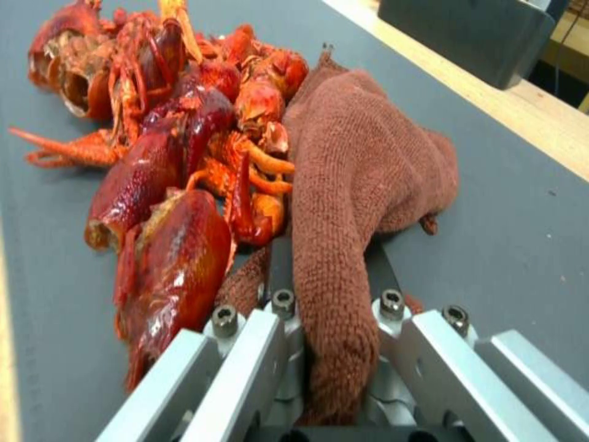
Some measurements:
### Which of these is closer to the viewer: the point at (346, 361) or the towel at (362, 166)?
The point at (346, 361)

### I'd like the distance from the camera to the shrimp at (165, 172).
Roughly 13.1 cm

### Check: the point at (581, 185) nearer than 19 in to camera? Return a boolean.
True

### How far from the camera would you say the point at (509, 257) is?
Roughly 17.8 cm

